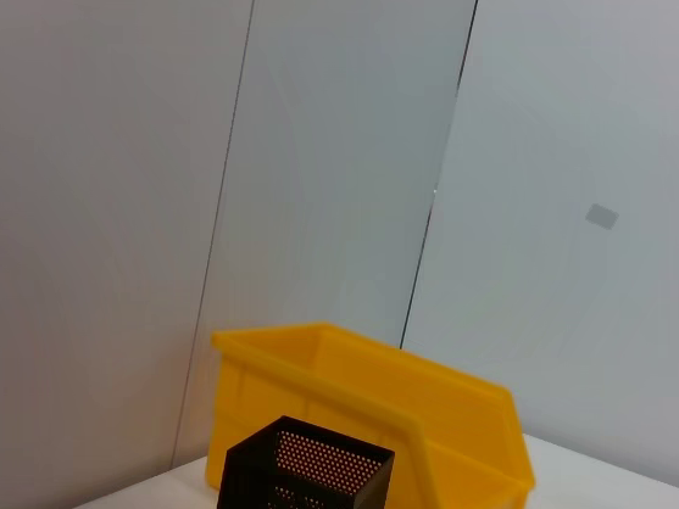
Query: Is the spot at pixel (143,460) nearer to the camera than the spot at pixel (78,122), or the other way round?
Result: the spot at pixel (78,122)
Query: Is the spot at pixel (334,70) nearer to the camera than the spot at pixel (452,481), or the other way round?
Result: the spot at pixel (452,481)
Query: Estimate depth: the spot at pixel (585,333). (Unit: millimetres) No need to be exact.
Result: 858 millimeters
Query: Guess how far the spot at pixel (445,56) is from the lens. (Unit: millimetres) No need to be exact.
Result: 879 millimeters
Query: What's the z-distance of the spot at pixel (437,43) from the camera, in millimetres? No need to be exact.
Result: 852 millimeters
